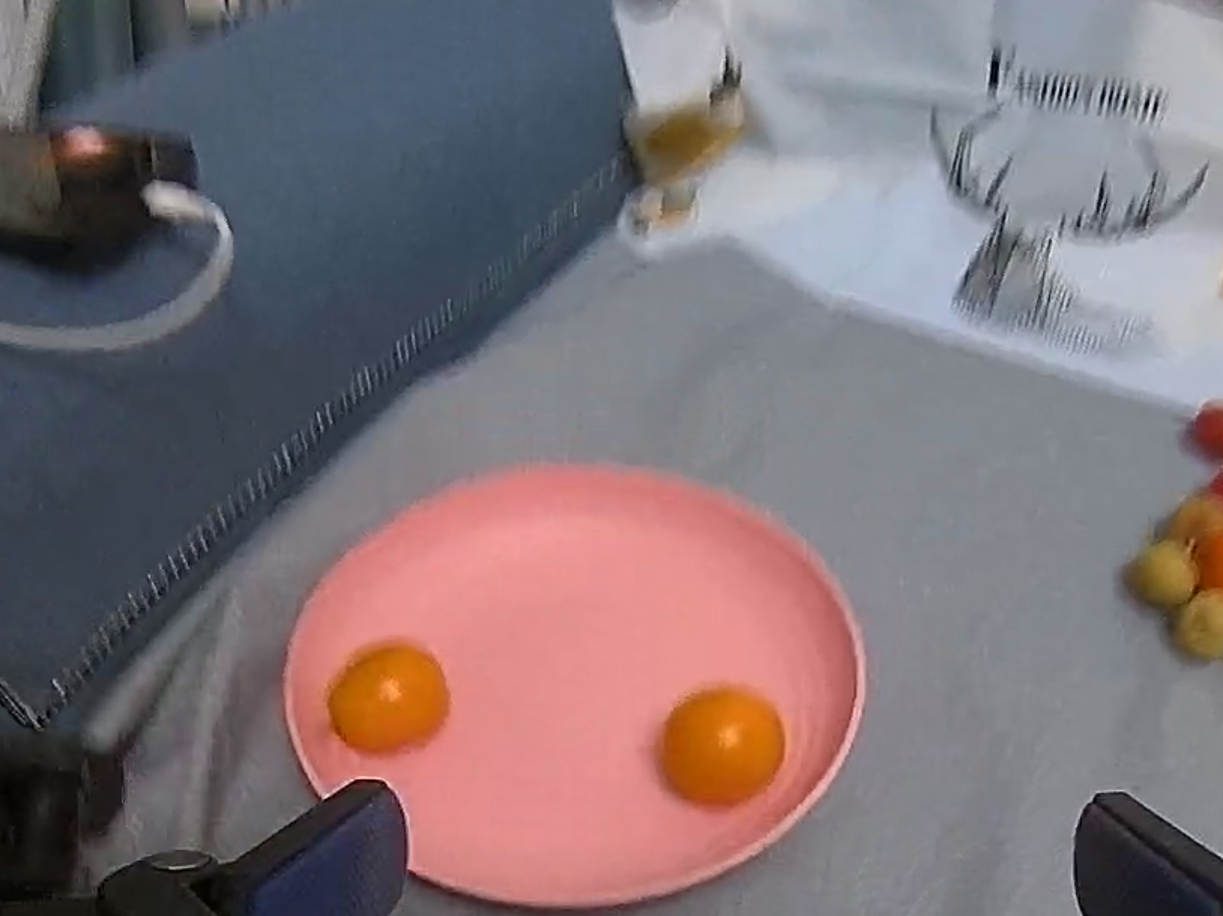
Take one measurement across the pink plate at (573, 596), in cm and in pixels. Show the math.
Actual size ≈ 19.8 cm
Opposite edges: (284, 687), (863, 687)
Apparent size = 863 - 284 = 579 px
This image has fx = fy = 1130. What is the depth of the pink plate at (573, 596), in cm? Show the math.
Depth = focal length · actual size / apparent size = 1130 · 19.8 / 579 = 38.6 cm
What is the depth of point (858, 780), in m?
0.380
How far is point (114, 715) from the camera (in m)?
0.345
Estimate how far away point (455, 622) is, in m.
0.410
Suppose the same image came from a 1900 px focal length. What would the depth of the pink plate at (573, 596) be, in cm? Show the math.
Depth = focal length · actual size / apparent size = 1900 · 19.8 / 579 = 65.0 cm
